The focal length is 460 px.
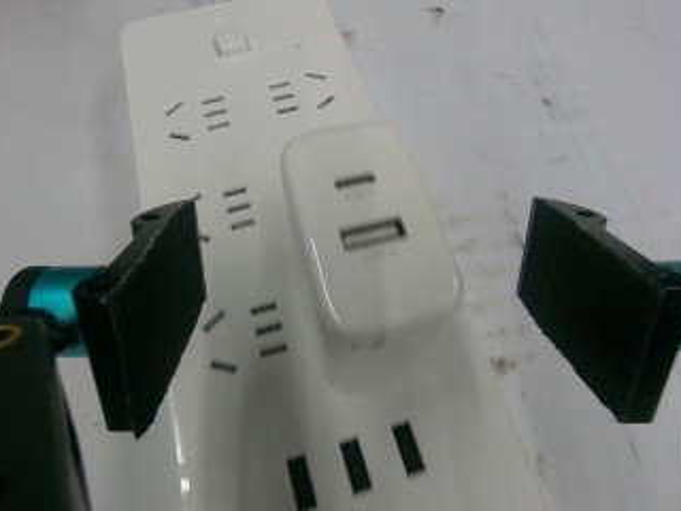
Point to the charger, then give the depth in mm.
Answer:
(369,241), 87 mm

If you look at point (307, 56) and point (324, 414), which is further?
point (307, 56)

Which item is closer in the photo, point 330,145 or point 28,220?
point 330,145

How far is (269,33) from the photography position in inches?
7.23

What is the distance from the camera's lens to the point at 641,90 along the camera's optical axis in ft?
0.704

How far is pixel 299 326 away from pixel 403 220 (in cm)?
5.5

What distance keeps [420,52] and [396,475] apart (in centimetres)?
18.9

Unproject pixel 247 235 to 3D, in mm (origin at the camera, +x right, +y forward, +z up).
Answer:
(-29, 143, 6)

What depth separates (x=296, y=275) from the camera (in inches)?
5.42

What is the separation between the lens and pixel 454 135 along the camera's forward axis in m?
0.200

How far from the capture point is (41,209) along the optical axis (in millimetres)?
180

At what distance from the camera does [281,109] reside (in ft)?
0.547

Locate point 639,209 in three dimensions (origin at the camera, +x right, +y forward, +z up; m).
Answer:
(0.118, 0.185, 0.018)

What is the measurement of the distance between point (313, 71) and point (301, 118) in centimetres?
2.4

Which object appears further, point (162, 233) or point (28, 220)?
point (28, 220)

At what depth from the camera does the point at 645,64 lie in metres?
0.222

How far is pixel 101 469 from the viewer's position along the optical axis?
14.0 cm

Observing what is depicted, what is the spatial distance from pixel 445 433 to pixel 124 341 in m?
0.083
